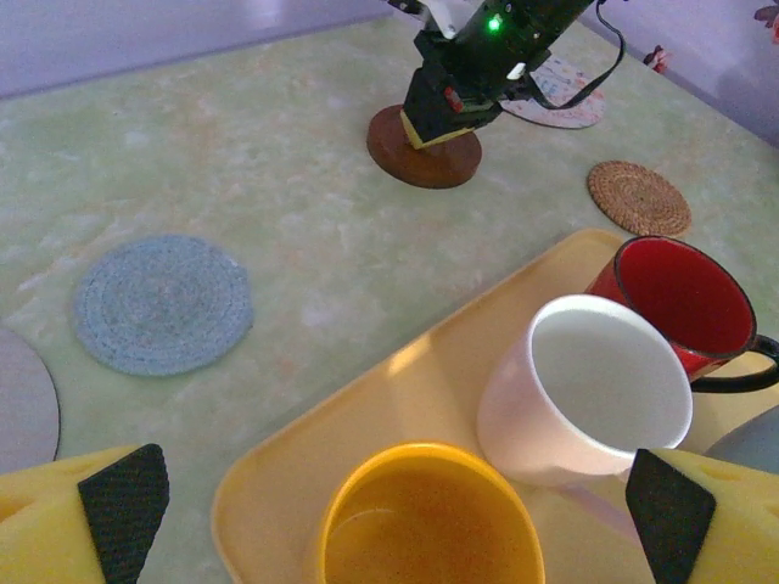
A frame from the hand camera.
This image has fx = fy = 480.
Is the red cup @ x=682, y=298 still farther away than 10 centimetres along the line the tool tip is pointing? Yes.
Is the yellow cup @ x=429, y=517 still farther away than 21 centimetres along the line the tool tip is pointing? No.
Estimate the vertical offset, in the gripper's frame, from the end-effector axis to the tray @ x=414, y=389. 13.0 centimetres down.
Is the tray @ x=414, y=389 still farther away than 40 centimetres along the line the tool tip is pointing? No.
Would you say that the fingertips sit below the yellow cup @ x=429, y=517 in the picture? No.
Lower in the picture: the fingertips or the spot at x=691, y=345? The fingertips.
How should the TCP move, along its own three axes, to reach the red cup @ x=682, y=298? 19.5 centimetres to the right / 9.0 centimetres down / 21.6 centimetres forward.
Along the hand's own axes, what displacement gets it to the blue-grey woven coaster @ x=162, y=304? 14.8 centimetres to the left / 8.2 centimetres down / 18.8 centimetres forward.
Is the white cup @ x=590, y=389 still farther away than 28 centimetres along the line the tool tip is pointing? No.
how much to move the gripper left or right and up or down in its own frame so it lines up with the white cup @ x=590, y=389 11.0 centimetres to the right / 10.8 centimetres down.
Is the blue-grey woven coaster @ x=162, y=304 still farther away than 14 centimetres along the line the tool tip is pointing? Yes.
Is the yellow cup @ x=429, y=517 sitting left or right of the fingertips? right
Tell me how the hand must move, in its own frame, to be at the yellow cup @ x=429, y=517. 1.7 centimetres to the right / 14.4 centimetres down / 8.6 centimetres forward.
